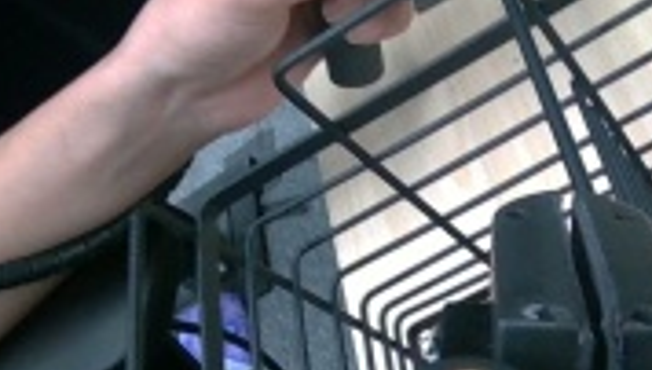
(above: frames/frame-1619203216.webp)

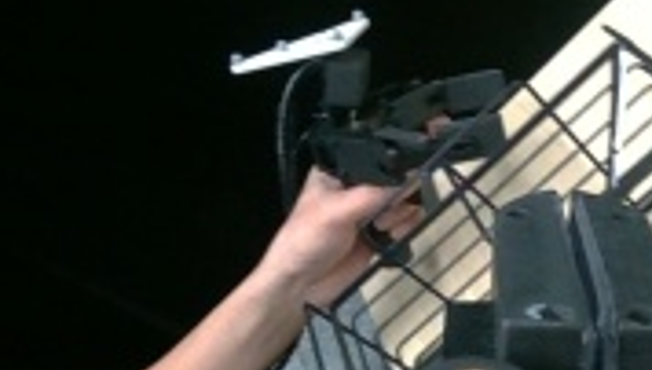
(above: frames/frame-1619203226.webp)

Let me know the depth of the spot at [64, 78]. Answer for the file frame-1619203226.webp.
roughly 1221 mm
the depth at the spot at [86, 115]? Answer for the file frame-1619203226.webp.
roughly 1263 mm
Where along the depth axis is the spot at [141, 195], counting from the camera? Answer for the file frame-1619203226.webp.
roughly 1372 mm
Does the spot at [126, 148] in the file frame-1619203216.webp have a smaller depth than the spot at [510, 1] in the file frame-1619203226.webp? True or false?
true
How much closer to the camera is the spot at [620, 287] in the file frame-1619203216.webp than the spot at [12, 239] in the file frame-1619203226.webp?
1291 mm
